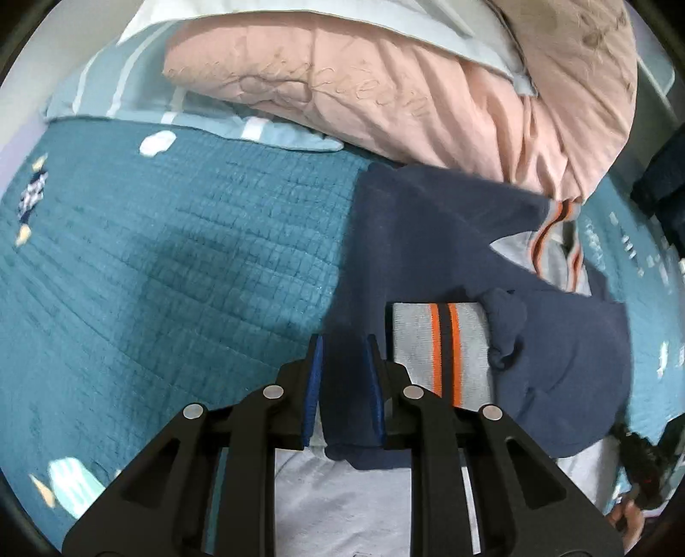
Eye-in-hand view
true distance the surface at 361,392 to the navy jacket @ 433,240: 11 cm
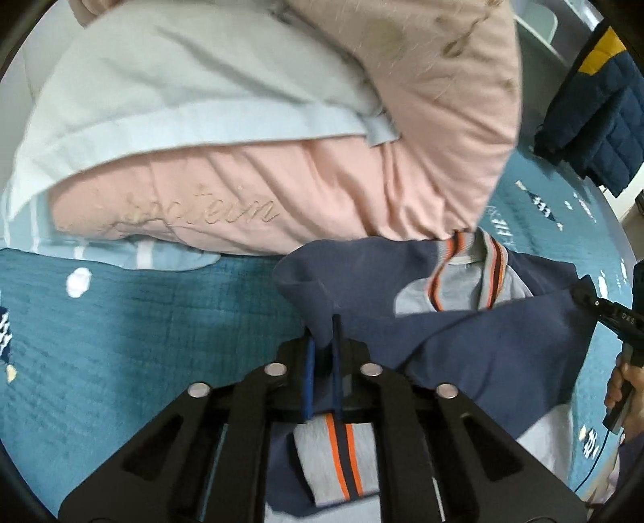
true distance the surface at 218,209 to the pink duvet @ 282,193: 5 cm
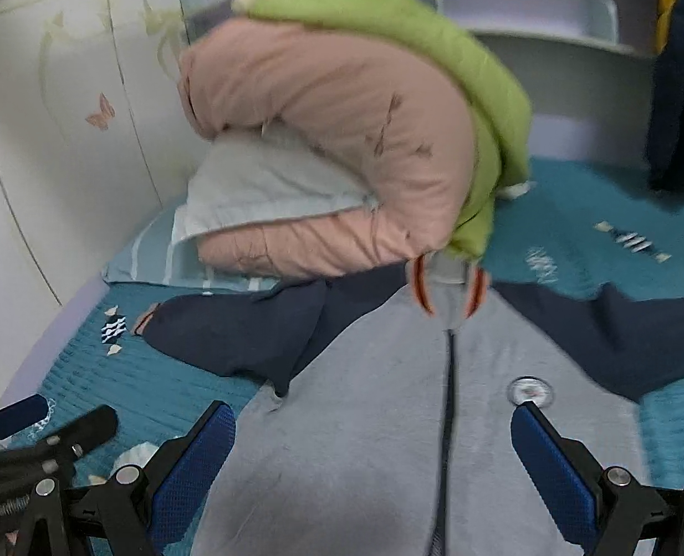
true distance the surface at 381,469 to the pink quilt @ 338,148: 43 cm
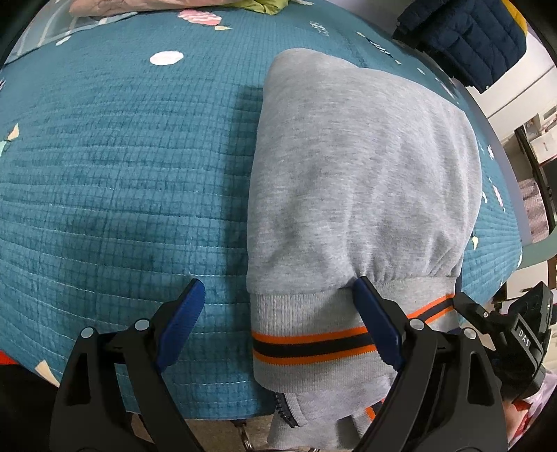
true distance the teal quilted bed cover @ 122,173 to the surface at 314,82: 15 cm
